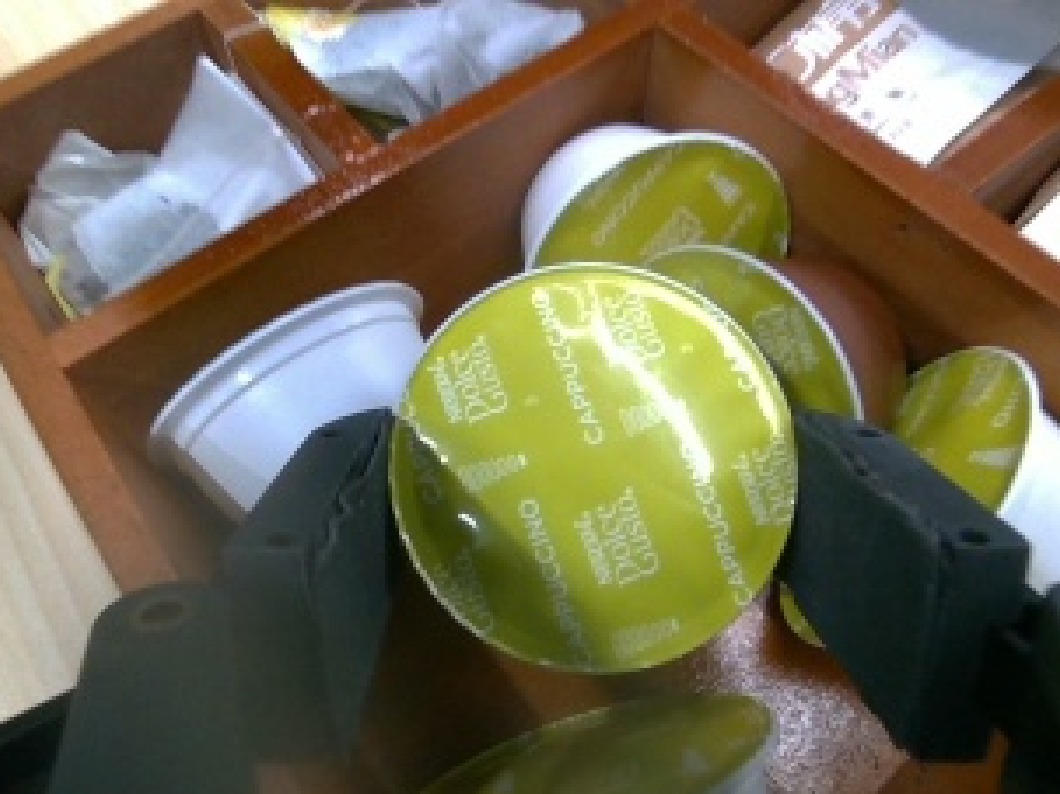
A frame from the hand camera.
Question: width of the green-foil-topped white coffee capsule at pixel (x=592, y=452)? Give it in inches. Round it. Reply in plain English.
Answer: Roughly 2 inches.

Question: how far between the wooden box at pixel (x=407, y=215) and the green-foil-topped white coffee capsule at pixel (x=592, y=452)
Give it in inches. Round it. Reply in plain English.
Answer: That's roughly 3 inches.

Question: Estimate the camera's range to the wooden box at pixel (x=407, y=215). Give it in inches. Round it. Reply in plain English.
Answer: It's about 5 inches away.

